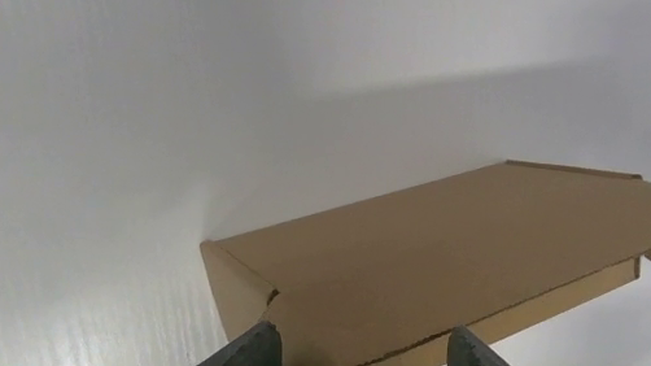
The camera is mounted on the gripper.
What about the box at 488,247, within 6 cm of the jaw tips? no
